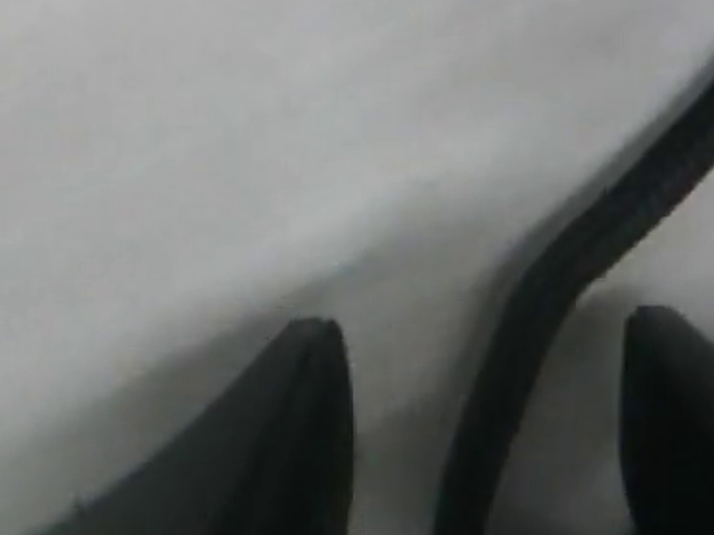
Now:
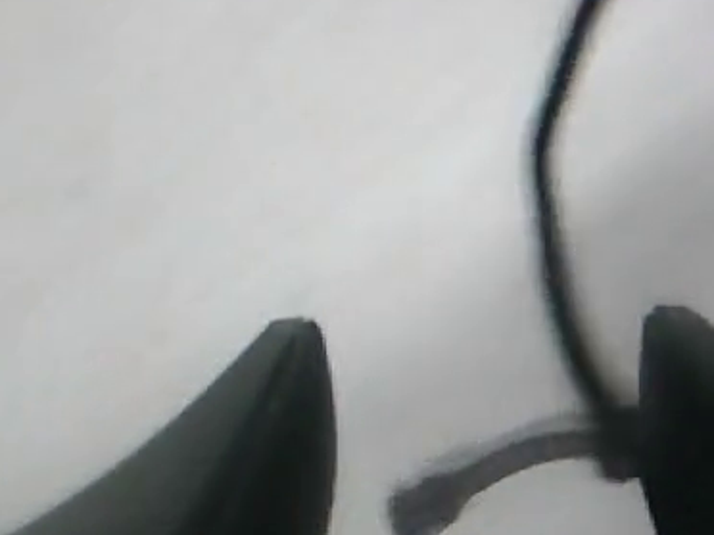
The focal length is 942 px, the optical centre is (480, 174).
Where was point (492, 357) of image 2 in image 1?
out of view
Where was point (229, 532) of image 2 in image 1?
on the gripper
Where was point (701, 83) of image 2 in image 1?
out of view
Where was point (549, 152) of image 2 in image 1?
out of view
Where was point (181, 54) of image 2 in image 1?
out of view
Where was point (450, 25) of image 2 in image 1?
out of view
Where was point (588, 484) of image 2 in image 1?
out of view
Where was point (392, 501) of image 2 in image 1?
out of view
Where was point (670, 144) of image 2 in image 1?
out of view
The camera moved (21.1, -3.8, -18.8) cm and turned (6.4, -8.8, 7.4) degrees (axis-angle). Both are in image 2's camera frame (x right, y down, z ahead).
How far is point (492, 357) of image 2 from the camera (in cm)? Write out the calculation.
Same point in image 1: out of view, so can't triangulate
Depth ≈ 27.9 cm
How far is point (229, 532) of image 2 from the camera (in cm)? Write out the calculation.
Same point in image 1: it moves with the camera, so can't triangulate
Depth ≈ 7.5 cm
